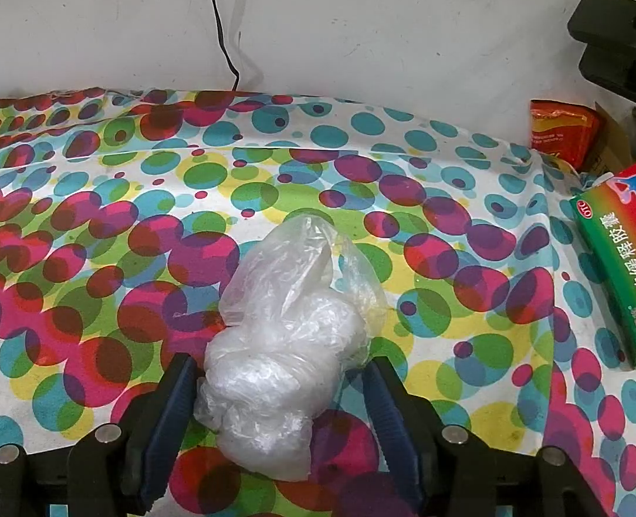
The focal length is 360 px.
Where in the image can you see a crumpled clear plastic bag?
[288,343]

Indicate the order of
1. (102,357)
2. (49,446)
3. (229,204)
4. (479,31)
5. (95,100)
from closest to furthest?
(49,446)
(102,357)
(229,204)
(479,31)
(95,100)

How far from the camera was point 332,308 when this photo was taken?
10.3cm

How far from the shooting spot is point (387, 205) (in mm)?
189

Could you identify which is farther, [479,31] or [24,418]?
[479,31]

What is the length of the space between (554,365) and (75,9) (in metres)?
0.399

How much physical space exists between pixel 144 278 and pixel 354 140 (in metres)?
0.155

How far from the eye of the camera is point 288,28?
22.2 centimetres

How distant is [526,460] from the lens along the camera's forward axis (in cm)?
6.7

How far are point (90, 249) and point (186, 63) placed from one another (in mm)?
177

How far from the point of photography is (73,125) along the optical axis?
229 millimetres

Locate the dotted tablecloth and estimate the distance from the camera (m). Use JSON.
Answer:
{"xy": [17, 402], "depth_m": 0.097}

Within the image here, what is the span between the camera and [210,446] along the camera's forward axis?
103 mm

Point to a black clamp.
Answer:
(627, 43)

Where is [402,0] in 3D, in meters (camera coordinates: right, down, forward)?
(0.063, -0.178, 0.200)

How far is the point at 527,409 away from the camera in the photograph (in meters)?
0.097

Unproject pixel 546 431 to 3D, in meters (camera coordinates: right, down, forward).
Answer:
(0.096, 0.069, 0.114)

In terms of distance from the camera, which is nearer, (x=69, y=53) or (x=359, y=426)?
(x=359, y=426)

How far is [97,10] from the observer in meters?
0.198

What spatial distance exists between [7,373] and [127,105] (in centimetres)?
21.7
